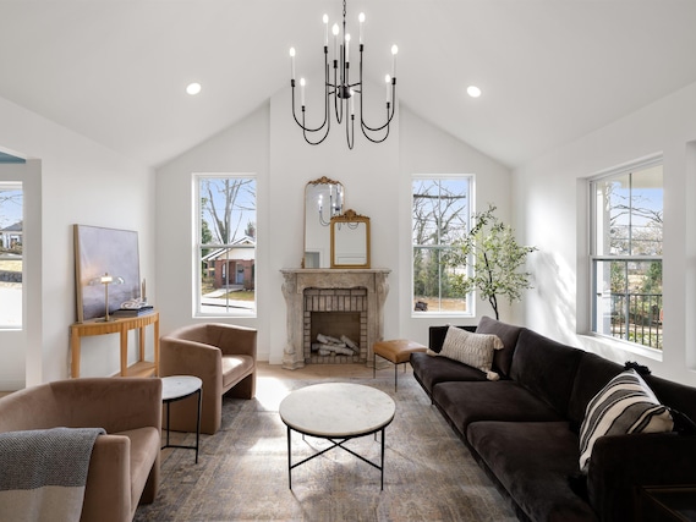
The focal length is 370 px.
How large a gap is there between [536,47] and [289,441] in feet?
10.8

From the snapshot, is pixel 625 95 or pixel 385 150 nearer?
pixel 625 95

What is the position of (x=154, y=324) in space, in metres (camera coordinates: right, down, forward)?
(-2.38, 0.78, 4.53)

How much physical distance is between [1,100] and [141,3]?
124 centimetres

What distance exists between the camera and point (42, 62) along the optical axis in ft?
8.25

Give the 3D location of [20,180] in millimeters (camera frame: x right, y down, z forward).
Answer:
(-3209, -790, 3577)

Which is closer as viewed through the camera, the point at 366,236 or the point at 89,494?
the point at 89,494

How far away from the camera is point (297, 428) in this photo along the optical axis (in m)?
2.04

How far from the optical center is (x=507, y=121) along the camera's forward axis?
157 inches

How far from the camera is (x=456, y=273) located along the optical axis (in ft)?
16.7

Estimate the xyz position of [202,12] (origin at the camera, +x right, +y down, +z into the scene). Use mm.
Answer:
(-1133, -1931, 2874)

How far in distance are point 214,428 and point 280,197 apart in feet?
9.29

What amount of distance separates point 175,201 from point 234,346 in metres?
2.43

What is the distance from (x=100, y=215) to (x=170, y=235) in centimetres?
114

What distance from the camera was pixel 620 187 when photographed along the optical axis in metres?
3.40

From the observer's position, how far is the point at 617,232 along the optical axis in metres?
3.47

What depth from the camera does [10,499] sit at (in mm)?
1327

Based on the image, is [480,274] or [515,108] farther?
[480,274]

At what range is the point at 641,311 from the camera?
3.17m

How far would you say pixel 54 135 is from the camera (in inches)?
122

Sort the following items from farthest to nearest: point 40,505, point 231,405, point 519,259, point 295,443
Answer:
point 519,259, point 231,405, point 295,443, point 40,505

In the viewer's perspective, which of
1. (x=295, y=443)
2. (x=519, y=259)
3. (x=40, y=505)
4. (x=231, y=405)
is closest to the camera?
(x=40, y=505)

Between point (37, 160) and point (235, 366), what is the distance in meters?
2.30
